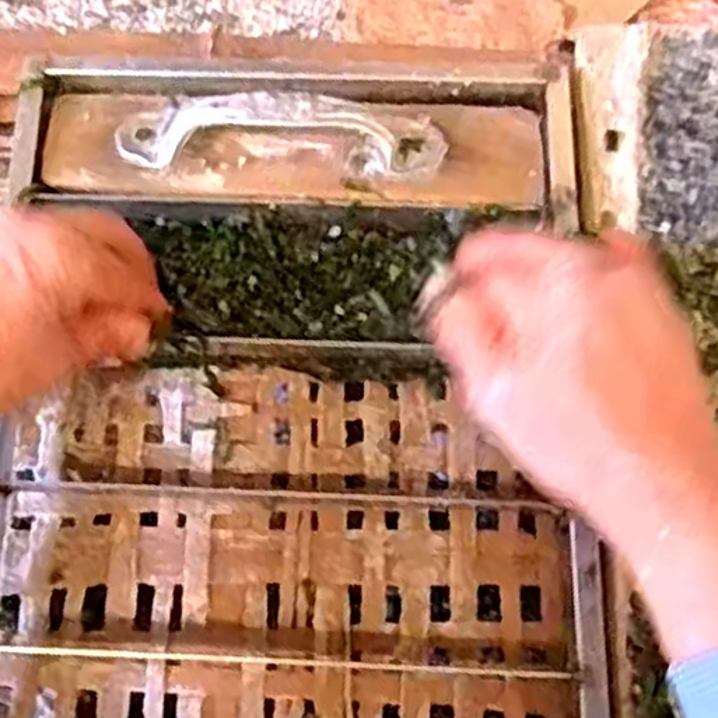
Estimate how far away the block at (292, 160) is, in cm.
41.3
